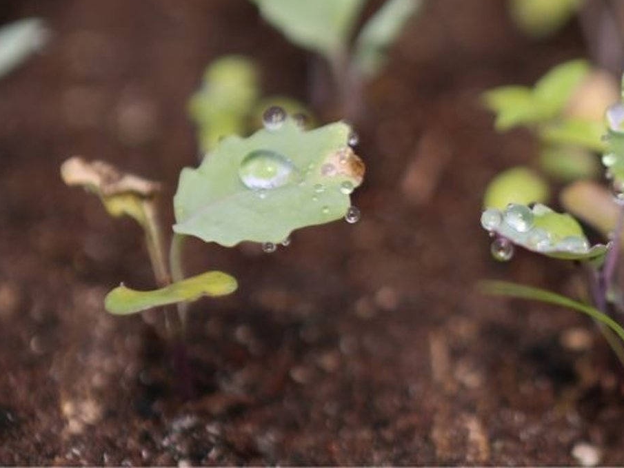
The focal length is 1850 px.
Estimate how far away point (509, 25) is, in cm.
37.0
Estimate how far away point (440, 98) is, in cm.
34.9
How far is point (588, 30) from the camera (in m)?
0.365
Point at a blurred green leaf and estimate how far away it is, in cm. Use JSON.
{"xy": [268, 185], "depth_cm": 26.2}
